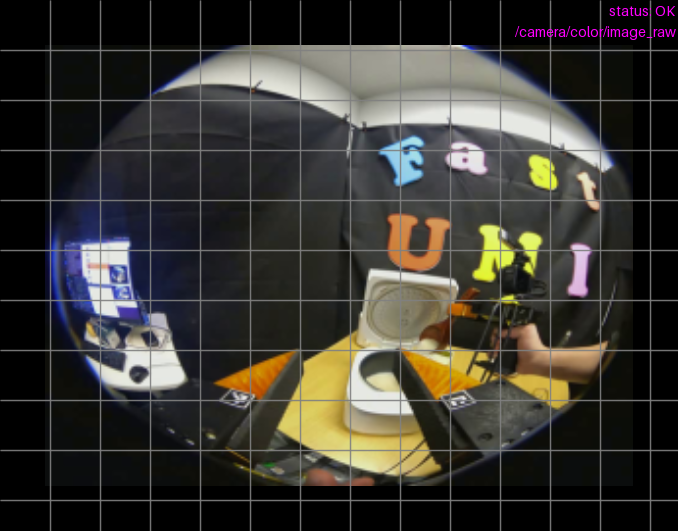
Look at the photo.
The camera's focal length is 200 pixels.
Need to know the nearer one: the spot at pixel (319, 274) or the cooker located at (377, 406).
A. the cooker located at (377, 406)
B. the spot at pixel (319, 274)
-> A
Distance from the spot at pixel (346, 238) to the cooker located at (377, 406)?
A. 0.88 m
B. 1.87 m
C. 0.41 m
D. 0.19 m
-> A
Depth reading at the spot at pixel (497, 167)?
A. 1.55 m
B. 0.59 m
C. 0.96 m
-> B
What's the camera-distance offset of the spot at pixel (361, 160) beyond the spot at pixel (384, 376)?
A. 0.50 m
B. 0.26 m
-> A
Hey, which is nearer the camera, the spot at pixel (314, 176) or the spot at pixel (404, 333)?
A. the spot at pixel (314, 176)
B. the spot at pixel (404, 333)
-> B
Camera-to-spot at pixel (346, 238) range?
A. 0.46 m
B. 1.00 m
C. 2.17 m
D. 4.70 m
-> B
